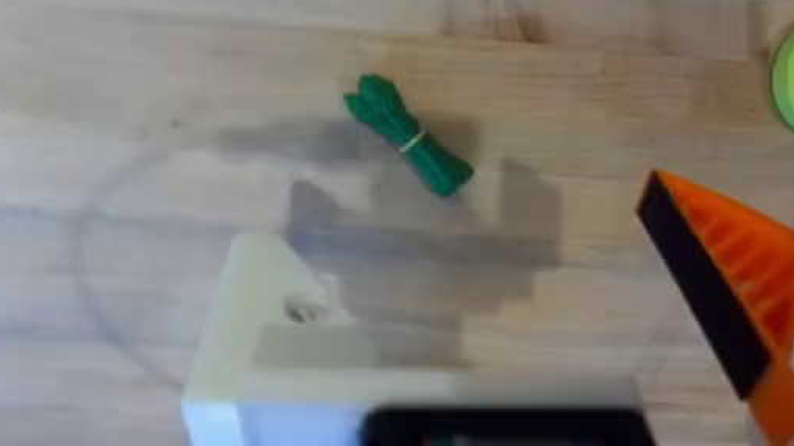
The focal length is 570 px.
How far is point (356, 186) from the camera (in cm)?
39.0
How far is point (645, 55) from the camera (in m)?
0.404
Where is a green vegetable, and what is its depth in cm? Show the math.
Pixel: (409, 133)
Endpoints: (358, 85), (463, 185)
Apparent span = sqrt((463 - 358)**2 + (185 - 85)**2) = 145 px
True span ~ 9.5 cm
Depth = focal length * true span / apparent span = 570 * 9.5 / 145 = 37.3 cm
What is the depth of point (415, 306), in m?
0.393
